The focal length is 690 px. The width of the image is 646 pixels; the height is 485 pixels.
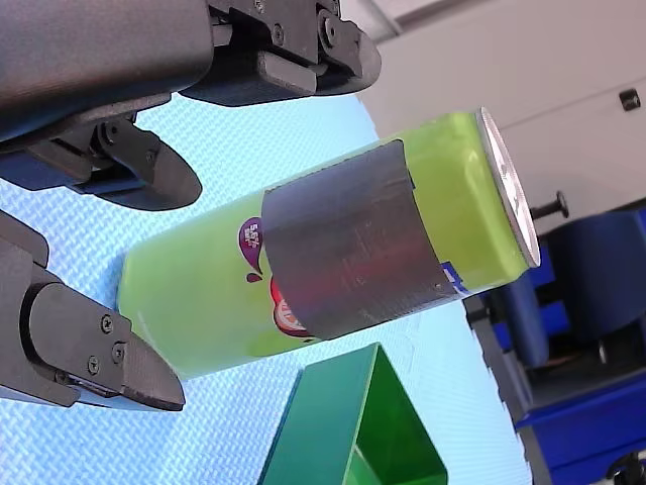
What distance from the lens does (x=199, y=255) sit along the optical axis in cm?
22.4

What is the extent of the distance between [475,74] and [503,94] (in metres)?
0.118

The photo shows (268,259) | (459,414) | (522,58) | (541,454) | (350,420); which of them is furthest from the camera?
(541,454)

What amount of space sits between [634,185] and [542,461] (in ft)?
4.476

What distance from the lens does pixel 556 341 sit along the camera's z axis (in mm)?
2618

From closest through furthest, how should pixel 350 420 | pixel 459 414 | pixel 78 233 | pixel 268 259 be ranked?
pixel 268 259, pixel 78 233, pixel 350 420, pixel 459 414

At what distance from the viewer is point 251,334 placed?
22.1 cm

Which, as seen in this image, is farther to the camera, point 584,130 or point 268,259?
point 584,130

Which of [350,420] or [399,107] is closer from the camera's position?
[350,420]

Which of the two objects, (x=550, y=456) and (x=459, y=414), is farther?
(x=550, y=456)

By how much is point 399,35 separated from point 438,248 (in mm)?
2202

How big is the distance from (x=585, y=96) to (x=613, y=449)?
5.398ft

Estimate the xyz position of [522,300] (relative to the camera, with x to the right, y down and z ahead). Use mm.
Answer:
(770, 74, 2001)

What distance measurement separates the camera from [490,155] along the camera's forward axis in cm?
17.9

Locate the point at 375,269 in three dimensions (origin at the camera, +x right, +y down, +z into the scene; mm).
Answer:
(29, -2, 196)

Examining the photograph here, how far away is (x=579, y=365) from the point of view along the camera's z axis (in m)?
2.587

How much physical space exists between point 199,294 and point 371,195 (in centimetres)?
6.6

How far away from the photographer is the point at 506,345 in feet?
7.761

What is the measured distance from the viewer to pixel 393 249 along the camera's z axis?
192 millimetres

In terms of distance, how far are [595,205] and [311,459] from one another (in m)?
2.311

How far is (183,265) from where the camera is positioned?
8.91 inches

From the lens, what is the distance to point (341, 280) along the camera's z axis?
0.657ft

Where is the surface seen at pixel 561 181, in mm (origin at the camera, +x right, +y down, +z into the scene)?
(1037, -345, 2241)
